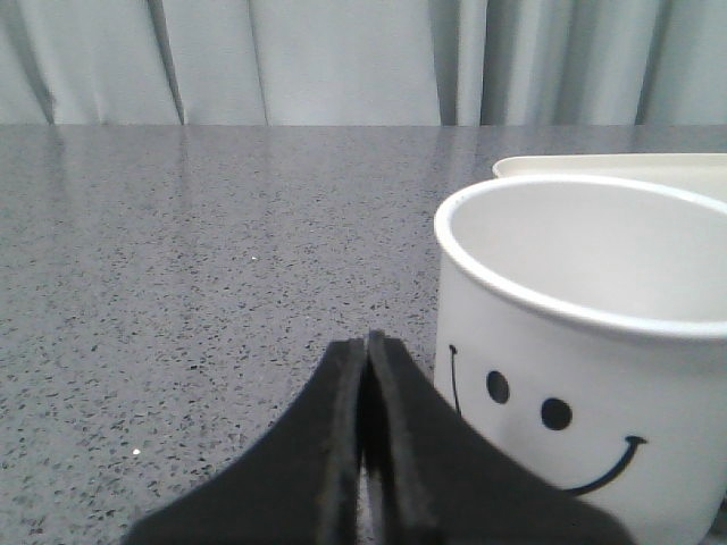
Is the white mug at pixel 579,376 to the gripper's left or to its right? right
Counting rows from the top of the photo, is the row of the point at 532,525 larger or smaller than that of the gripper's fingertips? larger
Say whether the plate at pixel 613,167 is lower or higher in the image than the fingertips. higher
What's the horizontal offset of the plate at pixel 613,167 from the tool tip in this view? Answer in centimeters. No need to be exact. 20 centimetres right
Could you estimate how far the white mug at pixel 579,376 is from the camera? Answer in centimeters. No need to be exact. 12 centimetres
